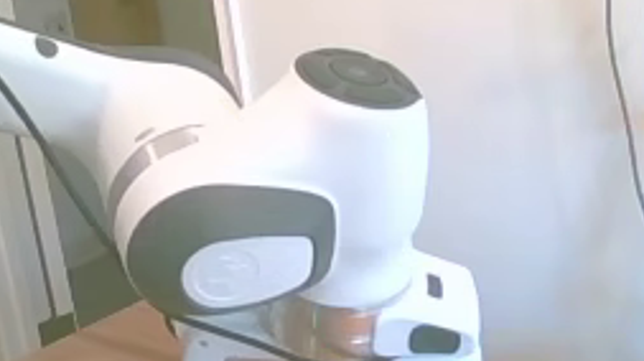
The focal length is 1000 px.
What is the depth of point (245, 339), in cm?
62.1
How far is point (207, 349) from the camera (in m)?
0.628
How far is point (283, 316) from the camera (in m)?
0.592
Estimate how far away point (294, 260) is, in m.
0.517
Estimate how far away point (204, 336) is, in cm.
62.2
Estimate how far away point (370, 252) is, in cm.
55.0
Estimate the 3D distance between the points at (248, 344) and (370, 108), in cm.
19.5
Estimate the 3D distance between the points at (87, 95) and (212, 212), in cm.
12.9
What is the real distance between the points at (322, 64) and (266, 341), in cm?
19.1
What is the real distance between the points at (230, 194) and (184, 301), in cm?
6.2
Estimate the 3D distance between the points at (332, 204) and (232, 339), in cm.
14.4
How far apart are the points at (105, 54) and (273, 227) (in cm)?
16.2
